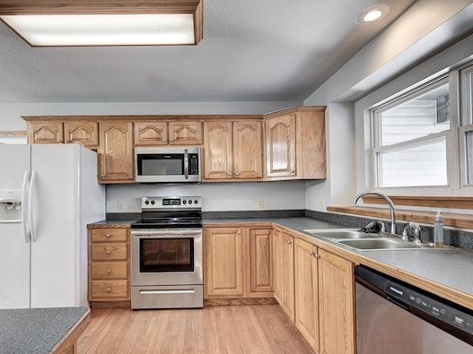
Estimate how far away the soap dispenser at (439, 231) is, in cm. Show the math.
Edge pixels: (438, 210), (438, 247)
Actual size ≈ 19.7 cm
Size in pixels = 247 − 210 = 37 px
Focal length ≈ 270 px
Depth = focal length × actual size ÷ size in pixels = 270 × 19.7 ÷ 37 = 143.8 cm
